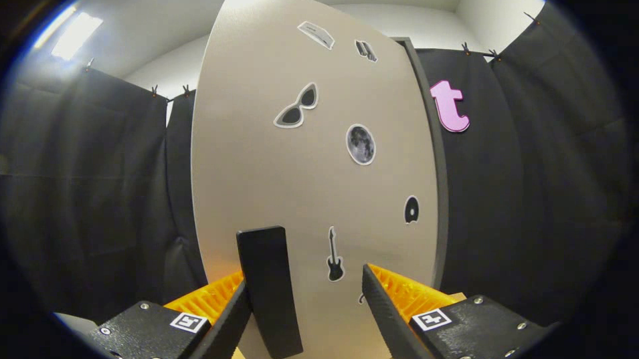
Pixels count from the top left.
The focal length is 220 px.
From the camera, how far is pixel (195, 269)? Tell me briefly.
The camera is 95.6 cm from pixel (195, 269).
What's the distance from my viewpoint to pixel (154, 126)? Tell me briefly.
Looks like 97.2 cm.
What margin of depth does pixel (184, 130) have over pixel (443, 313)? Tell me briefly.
by 97.5 cm
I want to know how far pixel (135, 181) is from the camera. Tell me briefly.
84.9 cm.
